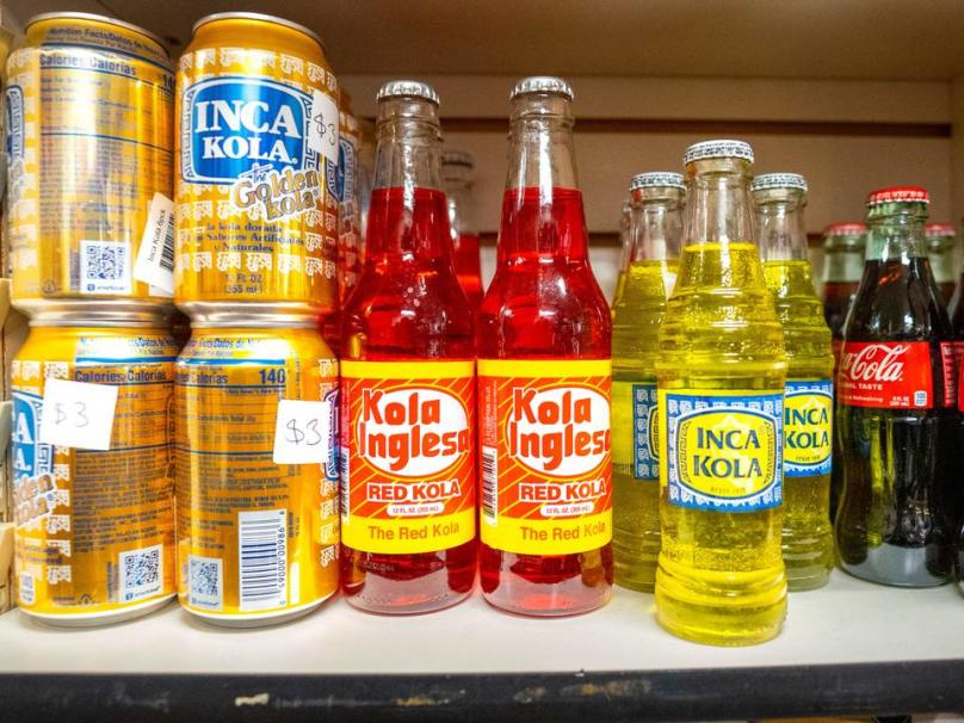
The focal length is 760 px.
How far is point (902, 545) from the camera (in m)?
0.360
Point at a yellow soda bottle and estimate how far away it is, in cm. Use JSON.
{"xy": [721, 420], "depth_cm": 30.2}
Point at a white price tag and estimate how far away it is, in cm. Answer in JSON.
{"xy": [158, 246], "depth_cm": 31.8}
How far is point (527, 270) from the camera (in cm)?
34.2
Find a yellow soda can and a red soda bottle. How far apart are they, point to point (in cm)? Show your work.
Yellow soda can: at (254, 171), depth ≈ 30.2 cm
Red soda bottle: at (544, 383), depth ≈ 31.7 cm
Offset in the image plane ≈ 14.3 cm
Depth offset = 31.7 − 30.2 = 1.5 cm
Total distance = √(offset in the image plane² + depth offset²) = √(14.3² + 1.5²) = 14.4 cm
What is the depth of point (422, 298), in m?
0.333
